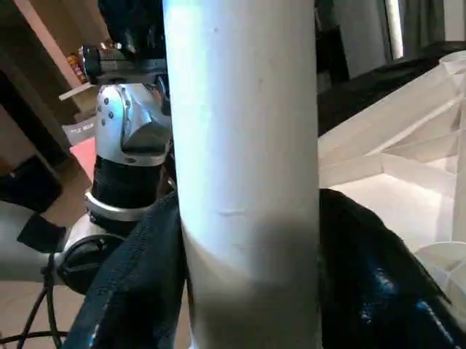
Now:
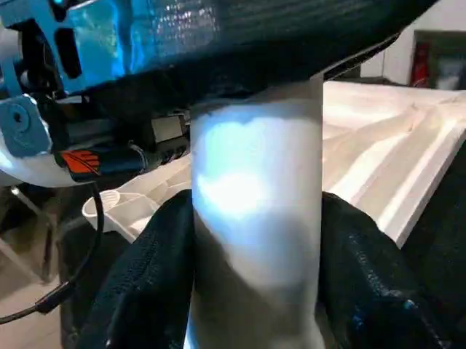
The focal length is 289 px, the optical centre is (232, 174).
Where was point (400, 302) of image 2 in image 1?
on the gripper
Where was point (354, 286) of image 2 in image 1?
on the gripper
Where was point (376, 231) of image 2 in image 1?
on the gripper
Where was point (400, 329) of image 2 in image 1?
on the gripper
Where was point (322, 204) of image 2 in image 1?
on the gripper
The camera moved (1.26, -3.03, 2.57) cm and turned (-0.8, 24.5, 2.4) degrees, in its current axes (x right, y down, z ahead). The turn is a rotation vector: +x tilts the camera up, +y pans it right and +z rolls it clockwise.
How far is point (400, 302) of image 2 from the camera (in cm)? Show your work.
Same point in image 1: it moves with the camera, so can't triangulate
Depth ≈ 5.7 cm
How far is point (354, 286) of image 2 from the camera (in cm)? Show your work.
Same point in image 1: it moves with the camera, so can't triangulate
Depth ≈ 6.8 cm
